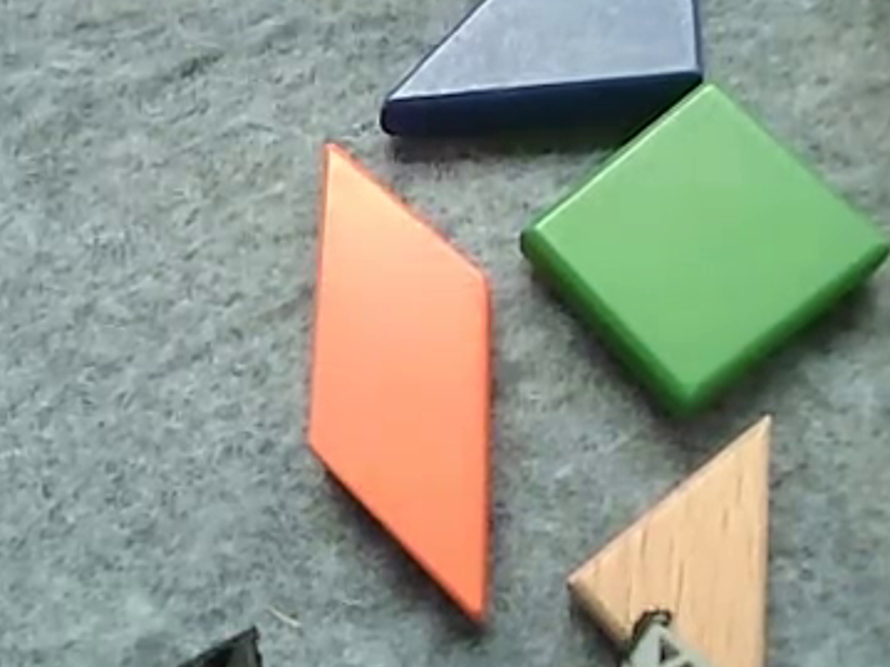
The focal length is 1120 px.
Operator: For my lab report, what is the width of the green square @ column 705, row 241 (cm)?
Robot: The green square @ column 705, row 241: about 3.6 centimetres.
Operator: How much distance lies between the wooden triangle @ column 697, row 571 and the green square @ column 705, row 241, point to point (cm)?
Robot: Around 4.6 centimetres.
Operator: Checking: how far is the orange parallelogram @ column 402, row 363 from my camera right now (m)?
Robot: That's 0.159 metres.
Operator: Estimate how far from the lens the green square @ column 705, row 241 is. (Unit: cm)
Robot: Somewhere near 15.5 centimetres.
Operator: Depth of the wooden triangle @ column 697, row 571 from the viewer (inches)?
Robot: About 5.7 inches.
